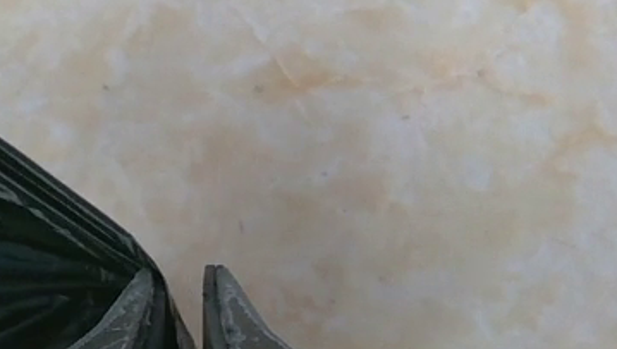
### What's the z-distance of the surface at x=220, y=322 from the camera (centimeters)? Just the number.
11.3

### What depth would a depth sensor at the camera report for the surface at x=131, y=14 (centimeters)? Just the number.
47.3

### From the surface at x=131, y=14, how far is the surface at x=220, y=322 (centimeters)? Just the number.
39.5

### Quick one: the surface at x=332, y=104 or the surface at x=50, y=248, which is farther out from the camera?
surface at x=332, y=104

